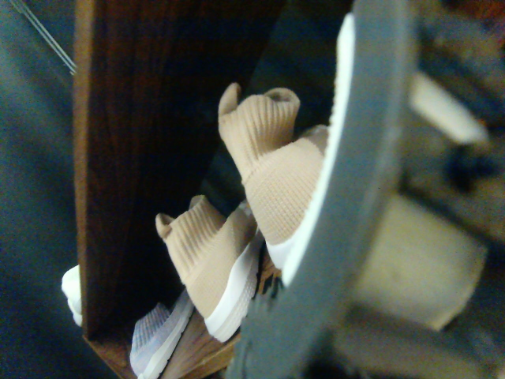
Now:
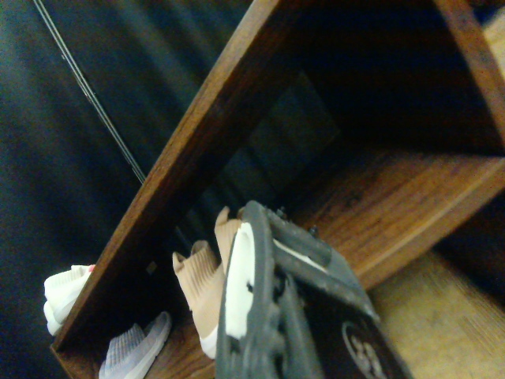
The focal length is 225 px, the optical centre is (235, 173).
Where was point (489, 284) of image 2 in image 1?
out of view
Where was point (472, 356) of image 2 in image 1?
out of view
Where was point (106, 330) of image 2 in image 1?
[134, 311]
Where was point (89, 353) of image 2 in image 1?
[122, 336]
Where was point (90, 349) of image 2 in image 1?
[121, 331]
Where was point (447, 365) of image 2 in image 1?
out of view
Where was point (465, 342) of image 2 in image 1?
out of view
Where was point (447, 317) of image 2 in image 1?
out of view
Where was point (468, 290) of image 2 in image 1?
out of view
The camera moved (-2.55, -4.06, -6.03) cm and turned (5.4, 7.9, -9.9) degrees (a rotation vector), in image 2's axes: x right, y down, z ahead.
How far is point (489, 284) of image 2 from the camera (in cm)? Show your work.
Match in image 1: out of view, so can't triangulate
Depth ≈ 17.7 cm
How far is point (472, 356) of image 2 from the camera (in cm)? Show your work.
Match in image 1: out of view, so can't triangulate
Depth ≈ 15.7 cm
